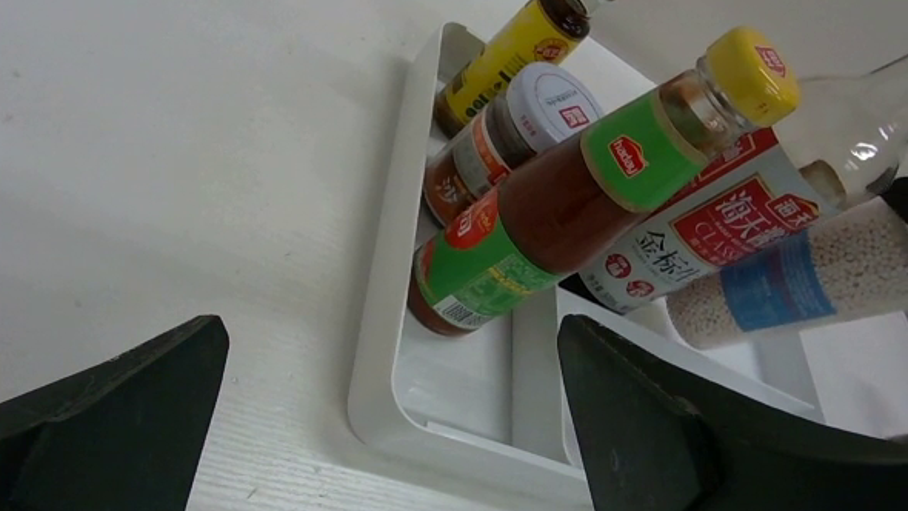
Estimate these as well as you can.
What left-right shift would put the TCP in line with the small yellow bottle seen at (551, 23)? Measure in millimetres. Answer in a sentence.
Seen from the wrist camera, the small yellow bottle seen at (551, 23) is offset from the fingertips by 81mm right.
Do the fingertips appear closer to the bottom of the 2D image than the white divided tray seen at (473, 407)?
No.
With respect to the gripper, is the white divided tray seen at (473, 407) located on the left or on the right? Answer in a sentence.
Compared with the jaws, the white divided tray seen at (473, 407) is off to the right.
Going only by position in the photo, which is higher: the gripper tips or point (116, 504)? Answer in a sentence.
In the photo, the gripper tips appear higher than point (116, 504).
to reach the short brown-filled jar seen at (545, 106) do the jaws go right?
yes
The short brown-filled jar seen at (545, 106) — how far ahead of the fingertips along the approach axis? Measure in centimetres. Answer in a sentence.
Only counting the approach direction, the short brown-filled jar seen at (545, 106) is forward of the fingertip plane by 16cm.
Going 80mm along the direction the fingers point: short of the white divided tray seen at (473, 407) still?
no
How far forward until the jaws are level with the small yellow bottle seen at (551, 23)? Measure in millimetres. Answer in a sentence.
The axial distance from the jaws to the small yellow bottle seen at (551, 23) is 220mm.
